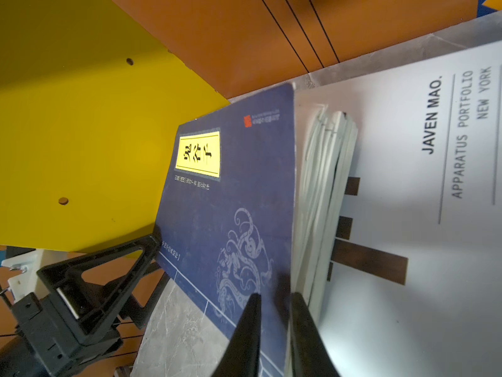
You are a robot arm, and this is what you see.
> If the robot finishes with the white book at x=436, y=228 and moves on to the yellow label at x=198, y=154, is its sideways motion in the image to the left or right?
Left.
> A guess about which side of the white book at x=436, y=228 the yellow label at x=198, y=154 is on turned out incorrect. Which side was guessed, left or right?
Right.
> A curtain is raised over the photo from its bottom edge. Which of the yellow label at x=198, y=154 or the white book at x=436, y=228 gets covered first?
The white book.
